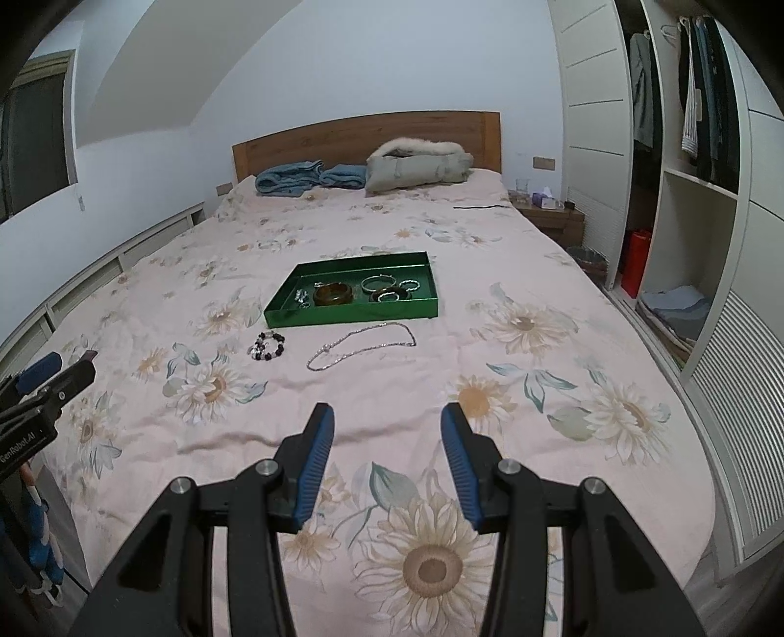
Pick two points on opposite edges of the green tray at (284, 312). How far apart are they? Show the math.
True size ≈ 31.3 cm
Edge pixels: (274, 294), (434, 284)
Size in the image = √((434 - 274)² + (294 - 284)²) = 160 px
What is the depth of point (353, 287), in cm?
59.9
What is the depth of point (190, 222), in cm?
191.3
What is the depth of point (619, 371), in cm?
32.3
